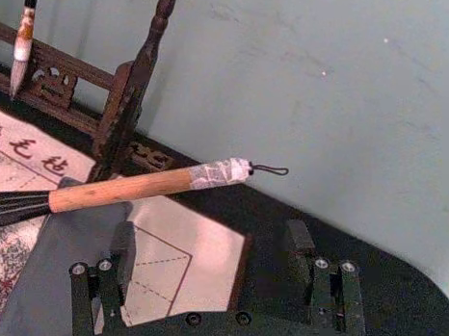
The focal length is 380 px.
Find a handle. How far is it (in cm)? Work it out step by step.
Position in the image: (232, 170)
Edge pixels: (49, 204), (250, 167)
Apparent size = √((250 - 49)² + (204 - 167)²) = 204 px
Physical size ≈ 11.5 cm
Depth = focal length · physical size / apparent size = 380 · 11.5 / 204 = 21.4 cm
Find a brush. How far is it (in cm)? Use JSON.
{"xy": [23, 45], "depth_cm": 30.2}
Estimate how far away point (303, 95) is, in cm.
39.7
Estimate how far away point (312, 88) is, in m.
0.392
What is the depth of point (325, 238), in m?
0.412
